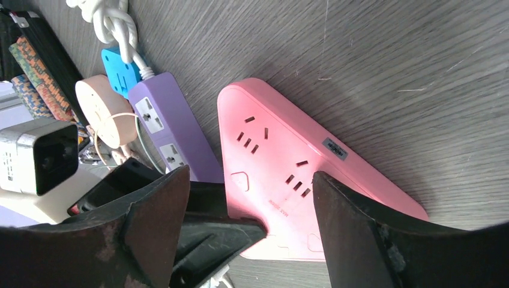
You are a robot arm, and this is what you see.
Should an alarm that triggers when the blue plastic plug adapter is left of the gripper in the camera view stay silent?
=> no
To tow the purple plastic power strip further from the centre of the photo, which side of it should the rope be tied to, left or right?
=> left
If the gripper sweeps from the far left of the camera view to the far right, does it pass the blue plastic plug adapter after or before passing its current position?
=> before
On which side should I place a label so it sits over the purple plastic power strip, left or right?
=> left
